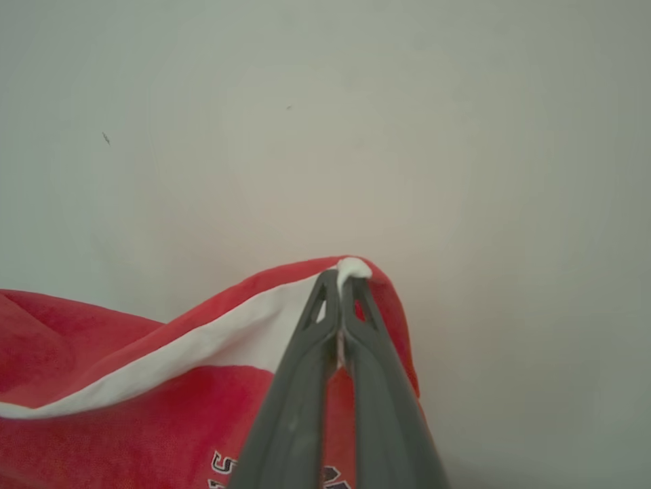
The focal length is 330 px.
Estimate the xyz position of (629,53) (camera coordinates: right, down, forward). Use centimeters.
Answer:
(16.2, -10.2, 15.9)

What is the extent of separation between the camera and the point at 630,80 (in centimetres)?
16.2

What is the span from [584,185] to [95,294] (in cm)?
45.3

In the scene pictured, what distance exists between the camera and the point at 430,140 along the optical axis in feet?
0.543

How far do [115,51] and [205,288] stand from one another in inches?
7.01

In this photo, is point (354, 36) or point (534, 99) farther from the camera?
point (354, 36)

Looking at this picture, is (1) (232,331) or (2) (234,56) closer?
(1) (232,331)

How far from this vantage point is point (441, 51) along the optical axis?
7.44 inches

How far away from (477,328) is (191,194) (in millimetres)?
210

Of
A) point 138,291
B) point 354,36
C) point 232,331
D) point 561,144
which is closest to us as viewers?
point 232,331

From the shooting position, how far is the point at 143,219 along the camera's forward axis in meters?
0.279

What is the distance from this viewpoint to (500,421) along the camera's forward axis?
221mm

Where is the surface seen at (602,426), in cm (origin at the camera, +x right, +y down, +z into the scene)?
(17.0, 11.3, 18.8)

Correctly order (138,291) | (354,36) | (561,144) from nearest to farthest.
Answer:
(561,144) → (354,36) → (138,291)

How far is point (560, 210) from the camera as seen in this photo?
0.484 feet

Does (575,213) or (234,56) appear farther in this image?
(234,56)

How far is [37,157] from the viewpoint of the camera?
0.304 metres

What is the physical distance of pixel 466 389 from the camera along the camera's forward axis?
0.721 feet

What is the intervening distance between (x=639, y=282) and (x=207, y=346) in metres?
0.207

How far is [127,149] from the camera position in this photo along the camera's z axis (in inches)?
9.75

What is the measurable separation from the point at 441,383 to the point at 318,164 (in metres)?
0.169

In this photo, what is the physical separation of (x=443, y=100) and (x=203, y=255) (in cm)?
20.4

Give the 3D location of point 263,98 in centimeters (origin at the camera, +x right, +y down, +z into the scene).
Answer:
(-3.4, -7.9, 18.3)
